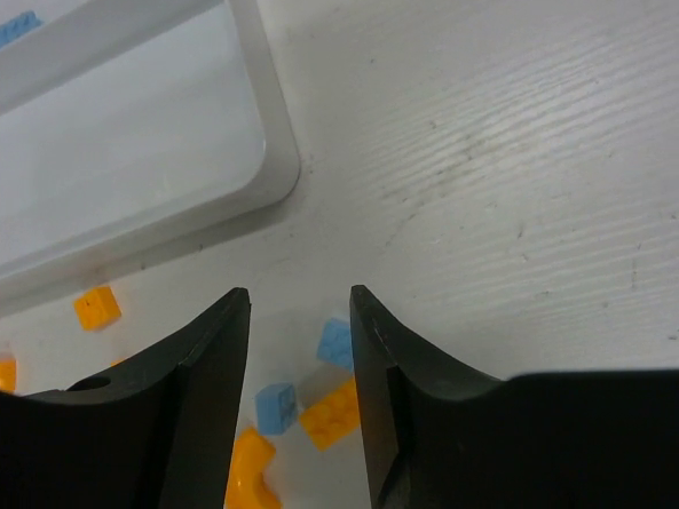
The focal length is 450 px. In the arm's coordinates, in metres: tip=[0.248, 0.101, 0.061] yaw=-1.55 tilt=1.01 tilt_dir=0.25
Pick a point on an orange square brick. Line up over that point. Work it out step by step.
Orange square brick: at (97, 309)
Going straight down, the gripper lands at: (334, 293)
Gap right in the image ≈ -0.111 m
Gap up in the image ≈ -0.008 m
Image right, in the arm's axes = (cos(yaw), sin(yaw)) = (cos(-1.55), sin(-1.55)) = (0.021, -1.000)
Image up, in the arm's axes = (-sin(yaw), cos(yaw)) = (1.000, 0.021)
Move = gap right × image right + gap up × image up = -0.111 × (0.021, -1.000) + (-0.008) × (1.000, 0.021) = (-0.010, 0.111) m
Goal = tip + move = (0.248, 0.101) + (-0.010, 0.111) = (0.238, 0.212) m
Distance to move = √((-0.010)² + 0.111²) = 0.111 m
Lined up before moving (within 0.02 m)? 0.111 ≥ 0.02, so no
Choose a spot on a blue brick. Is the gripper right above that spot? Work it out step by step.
Blue brick: at (275, 400)
Going straight down, the gripper lands at: (334, 293)
Gap right in the image ≈ -0.021 m
Gap up in the image ≈ -0.042 m
Image right, in the arm's axes = (cos(yaw), sin(yaw)) = (cos(-1.55), sin(-1.55)) = (0.021, -1.000)
Image up, in the arm's axes = (-sin(yaw), cos(yaw)) = (1.000, 0.021)
Move = gap right × image right + gap up × image up = -0.021 × (0.021, -1.000) + (-0.042) × (1.000, 0.021) = (-0.042, 0.020) m
Goal = tip + move = (0.248, 0.101) + (-0.042, 0.020) = (0.206, 0.121) m
Distance to move = √((-0.042)² + 0.020²) = 0.047 m
Lined up (within 0.02 m)? 0.047 ≥ 0.02, so no
